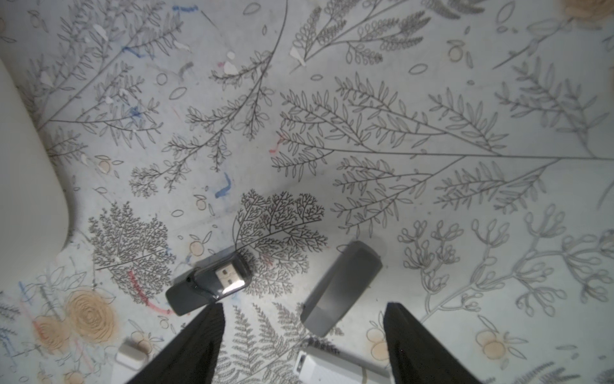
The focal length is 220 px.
Input: how much left or right till im lined up with the grey stick at [342, 287]
Output: Right 0.8 inches.
Input: am I lined up on the black usb flash drive at [208, 284] to within 0.9 inches
Return a boolean.
Output: False
Input: What distance separates the grey stick at [342, 287] from the camera?
Output: 4.5 inches.
Input: Measured only along the gripper's pointing direction, how far away from the fingertips is the black usb flash drive at [208, 284]?
Output: 1.0 inches.
